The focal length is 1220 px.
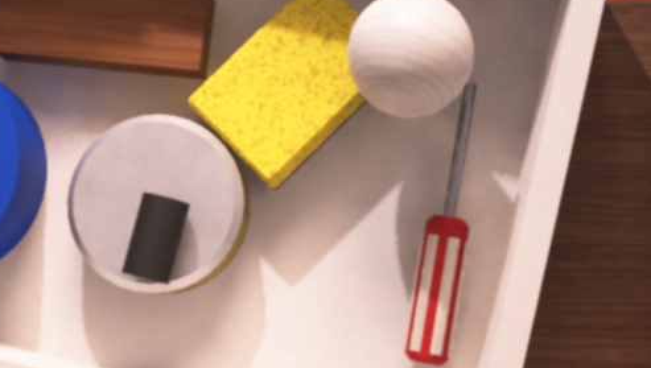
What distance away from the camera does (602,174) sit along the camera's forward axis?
1.974ft

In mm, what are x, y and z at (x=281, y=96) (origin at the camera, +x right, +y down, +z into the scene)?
(-21, -41, 580)

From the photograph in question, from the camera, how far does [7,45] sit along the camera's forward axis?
23.56 inches

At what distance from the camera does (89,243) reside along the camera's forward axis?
0.57 meters

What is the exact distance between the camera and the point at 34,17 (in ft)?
1.97

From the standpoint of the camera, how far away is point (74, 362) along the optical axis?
60.2 centimetres

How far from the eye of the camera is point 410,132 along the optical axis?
1.989ft

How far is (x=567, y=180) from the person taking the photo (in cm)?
60.2

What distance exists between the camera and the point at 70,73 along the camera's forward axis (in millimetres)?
619

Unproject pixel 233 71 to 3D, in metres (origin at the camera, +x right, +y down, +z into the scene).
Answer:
(-0.044, -0.054, 0.583)

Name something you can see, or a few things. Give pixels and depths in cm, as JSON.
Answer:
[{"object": "sponge", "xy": [285, 86], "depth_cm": 58.0}, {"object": "cylinder", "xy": [156, 238], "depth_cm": 54.9}]
